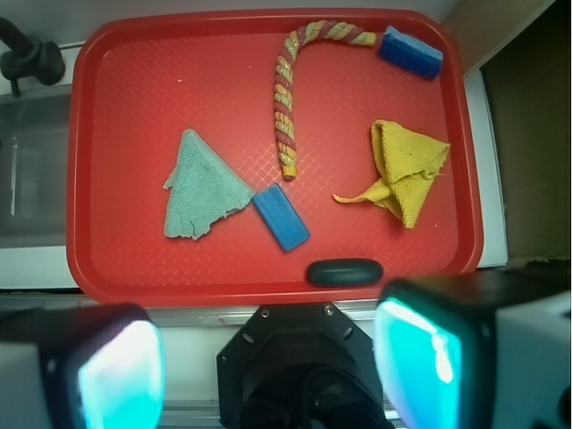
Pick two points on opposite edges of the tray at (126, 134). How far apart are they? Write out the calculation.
Real size: about 40.7 cm
Edges: (68, 163), (472, 151)
Size in the image = sqrt((472 - 68)^2 + (163 - 151)^2) = 404 px
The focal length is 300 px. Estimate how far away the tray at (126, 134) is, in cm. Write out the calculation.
Depth = focal length * real size / size in the image = 300 * 40.7 / 404 = 30.2 cm
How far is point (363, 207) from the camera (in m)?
0.297
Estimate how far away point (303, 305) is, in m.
0.274
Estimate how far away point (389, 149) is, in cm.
26.9
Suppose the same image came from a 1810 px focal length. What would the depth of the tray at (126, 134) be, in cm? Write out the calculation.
Depth = focal length * real size / size in the image = 1810 * 40.7 / 404 = 182.3 cm
